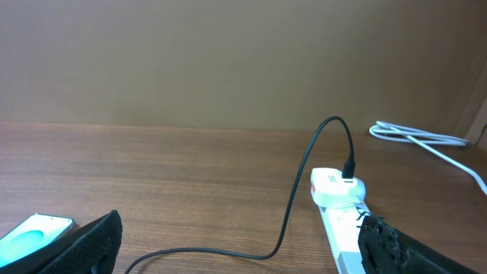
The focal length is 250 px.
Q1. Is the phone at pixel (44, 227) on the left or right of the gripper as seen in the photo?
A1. left

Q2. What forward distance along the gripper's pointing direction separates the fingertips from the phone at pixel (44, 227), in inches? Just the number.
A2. 6.6

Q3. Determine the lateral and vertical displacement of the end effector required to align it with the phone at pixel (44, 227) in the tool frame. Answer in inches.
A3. 10.2 to the left, then 6.7 down

